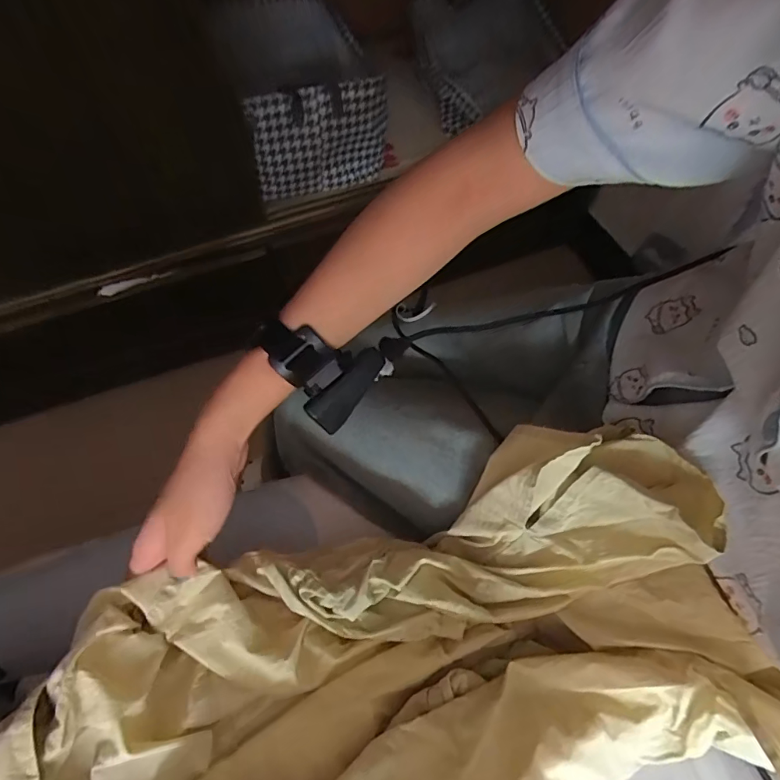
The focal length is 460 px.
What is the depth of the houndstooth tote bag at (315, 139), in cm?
99.1
